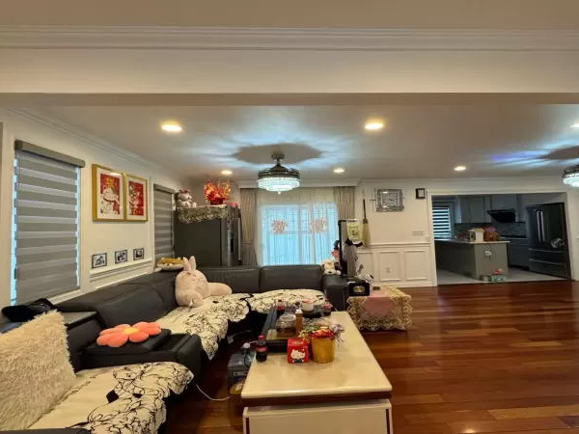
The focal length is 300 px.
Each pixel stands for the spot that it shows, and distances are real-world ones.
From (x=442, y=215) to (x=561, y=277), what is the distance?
3372mm

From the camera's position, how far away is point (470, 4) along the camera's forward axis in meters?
1.20

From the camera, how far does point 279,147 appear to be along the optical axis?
3.42 meters

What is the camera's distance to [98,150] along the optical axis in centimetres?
315

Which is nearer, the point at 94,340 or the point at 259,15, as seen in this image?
the point at 259,15

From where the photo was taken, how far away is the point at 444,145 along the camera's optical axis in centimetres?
344

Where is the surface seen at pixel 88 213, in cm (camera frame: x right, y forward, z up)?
(-184, 295, 3)

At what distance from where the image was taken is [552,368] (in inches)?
97.7

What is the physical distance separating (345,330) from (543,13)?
6.89 feet

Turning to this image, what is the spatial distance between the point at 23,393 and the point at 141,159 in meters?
2.96

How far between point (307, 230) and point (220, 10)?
500cm

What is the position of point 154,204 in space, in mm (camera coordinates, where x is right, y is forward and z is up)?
(-1822, 4301, 165)

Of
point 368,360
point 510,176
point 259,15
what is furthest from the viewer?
point 510,176

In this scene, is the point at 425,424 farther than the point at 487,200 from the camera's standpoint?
No

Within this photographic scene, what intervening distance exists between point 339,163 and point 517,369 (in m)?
3.10

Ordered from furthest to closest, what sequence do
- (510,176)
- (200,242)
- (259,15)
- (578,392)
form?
(510,176) > (200,242) > (578,392) > (259,15)

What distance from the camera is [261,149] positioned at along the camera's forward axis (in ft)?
11.6

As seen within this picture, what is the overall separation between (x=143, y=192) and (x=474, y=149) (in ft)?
13.7

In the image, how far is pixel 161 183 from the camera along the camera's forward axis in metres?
4.51

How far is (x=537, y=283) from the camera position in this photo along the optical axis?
5.86m

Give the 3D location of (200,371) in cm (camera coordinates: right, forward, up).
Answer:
(-65, 231, -115)

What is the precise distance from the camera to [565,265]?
6.13 m

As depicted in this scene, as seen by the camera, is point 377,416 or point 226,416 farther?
point 226,416
